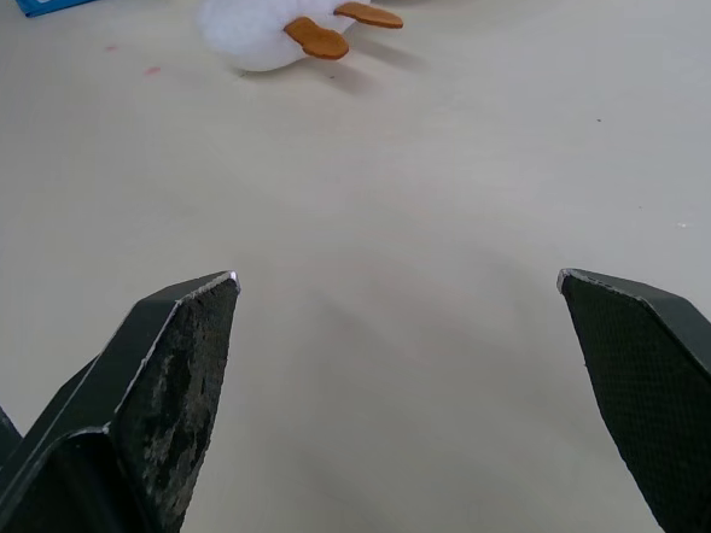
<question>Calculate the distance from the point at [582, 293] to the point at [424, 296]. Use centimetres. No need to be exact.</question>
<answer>Approx. 6 centimetres.</answer>
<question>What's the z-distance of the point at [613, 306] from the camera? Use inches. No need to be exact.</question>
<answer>Approx. 3 inches.</answer>
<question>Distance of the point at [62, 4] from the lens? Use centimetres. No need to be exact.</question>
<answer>Approx. 29 centimetres.</answer>
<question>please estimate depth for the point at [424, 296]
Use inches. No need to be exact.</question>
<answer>Approx. 6 inches.</answer>
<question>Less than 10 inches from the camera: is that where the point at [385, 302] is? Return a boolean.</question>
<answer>True</answer>
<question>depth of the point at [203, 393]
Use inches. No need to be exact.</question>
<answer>Approx. 3 inches.</answer>
